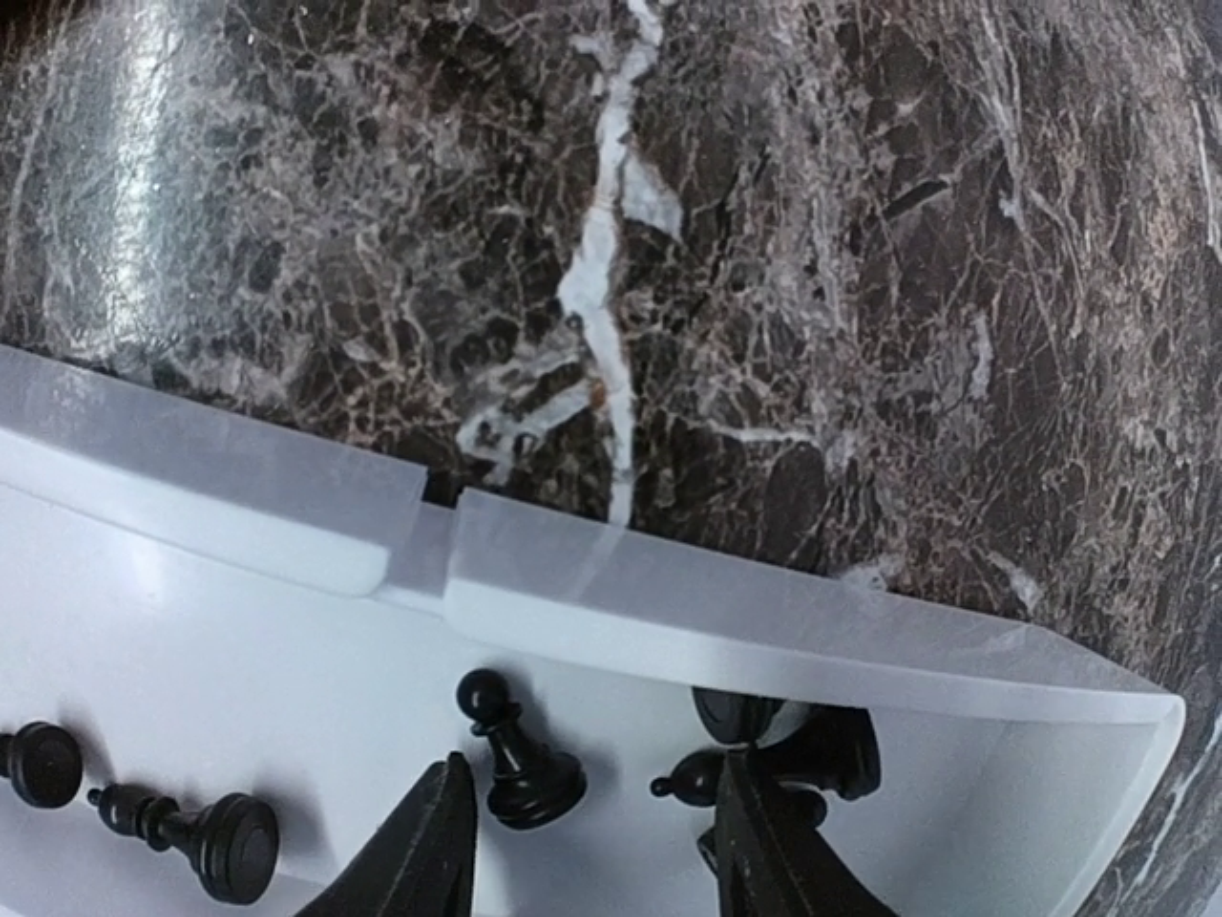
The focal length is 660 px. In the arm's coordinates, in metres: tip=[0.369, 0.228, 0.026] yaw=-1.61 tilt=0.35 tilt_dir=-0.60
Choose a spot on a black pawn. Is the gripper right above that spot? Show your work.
Black pawn: pixel (537, 782)
Where the gripper would land: (587, 767)
Offset right in the picture ≈ -0.009 m
Offset up in the picture ≈ 0.005 m, after correcting for the viewing angle (in raw pixels, the point is below the landing spot)
Picture right, in the arm's axes = (cos(yaw), sin(yaw)) = (cos(-1.61), sin(-1.61)) = (-0.039, -0.999)
Picture up, in the arm's axes = (-sin(yaw), cos(yaw)) = (0.999, -0.039)
Move = offset right * picture right + offset up * picture up = -0.009 * (-0.039, -0.999) + 0.005 * (0.999, -0.039) = (0.005, 0.009) m
Goal = tip + move = (0.369, 0.228) + (0.005, 0.009) = (0.374, 0.237) m
Length of the move = sqrt(0.005^2 + 0.009^2) = 0.010 m
Lined up (within 0.02 m)? 0.010 < 0.02, so yes
